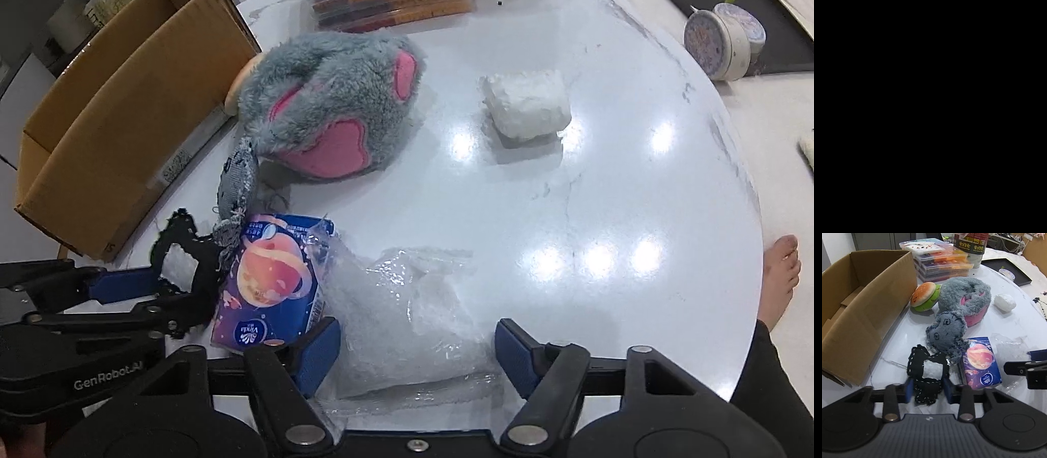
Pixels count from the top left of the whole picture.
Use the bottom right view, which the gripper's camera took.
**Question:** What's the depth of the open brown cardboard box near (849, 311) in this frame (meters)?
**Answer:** Somewhere near 0.097 meters.

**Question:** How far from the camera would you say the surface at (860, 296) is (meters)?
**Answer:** The camera is 0.105 meters from the surface at (860, 296).

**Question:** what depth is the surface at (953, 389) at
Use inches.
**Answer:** About 4.1 inches.

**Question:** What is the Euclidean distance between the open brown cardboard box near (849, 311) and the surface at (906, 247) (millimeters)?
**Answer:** 264 millimeters

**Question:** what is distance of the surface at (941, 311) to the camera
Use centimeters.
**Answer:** I'd estimate 18.6 centimeters.

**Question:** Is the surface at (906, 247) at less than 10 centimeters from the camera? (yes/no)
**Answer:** no

